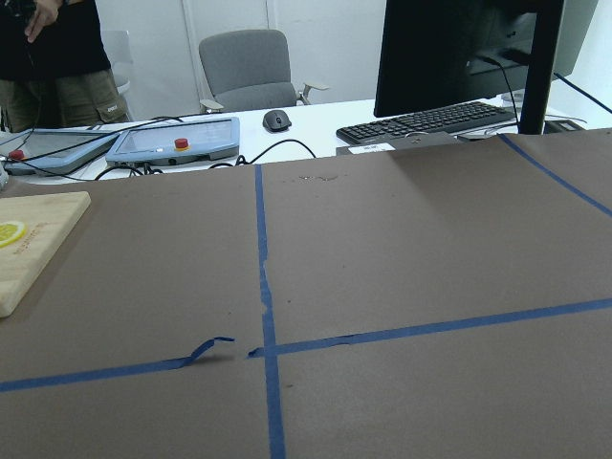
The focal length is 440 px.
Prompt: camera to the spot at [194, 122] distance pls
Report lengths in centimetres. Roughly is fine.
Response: 114 centimetres.

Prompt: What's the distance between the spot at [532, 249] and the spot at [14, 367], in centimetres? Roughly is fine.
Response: 49 centimetres.

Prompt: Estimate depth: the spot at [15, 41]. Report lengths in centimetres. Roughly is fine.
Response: 137 centimetres.

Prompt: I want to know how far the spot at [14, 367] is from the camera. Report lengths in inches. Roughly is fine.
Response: 14 inches.

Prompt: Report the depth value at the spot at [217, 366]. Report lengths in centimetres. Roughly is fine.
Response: 34 centimetres.

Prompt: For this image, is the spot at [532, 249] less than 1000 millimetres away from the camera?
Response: Yes.

